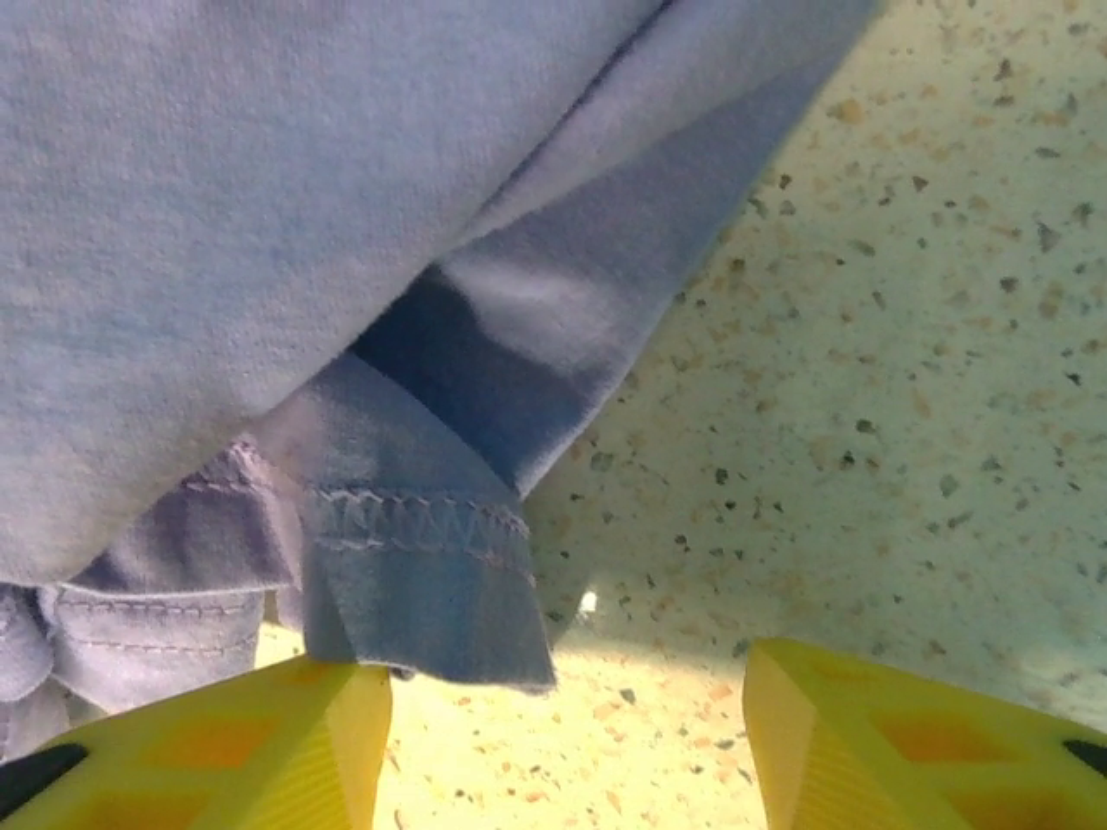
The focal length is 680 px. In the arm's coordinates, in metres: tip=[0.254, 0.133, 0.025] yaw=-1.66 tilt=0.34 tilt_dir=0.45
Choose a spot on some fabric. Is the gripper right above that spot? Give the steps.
Fabric: at (343, 255)
Going straight down, the gripper lands at: (570, 658)
Offset right in the picture ≈ -0.022 m
Offset up in the picture ≈ 0.055 m
Picture right, in the arm's axes = (cos(yaw), sin(yaw)) = (cos(-1.66), sin(-1.66)) = (-0.089, -0.996)
Picture up, in the arm's axes = (-sin(yaw), cos(yaw)) = (0.996, -0.089)
Move = offset right × picture right + offset up × picture up = -0.022 × (-0.089, -0.996) + 0.055 × (0.996, -0.089) = (0.057, 0.017) m
Goal = tip + move = (0.254, 0.133) + (0.057, 0.017) = (0.311, 0.150) m
Distance to move = √(0.057² + 0.017²) = 0.059 m
Lined up (within 0.02 m)? 0.059 ≥ 0.02, so no
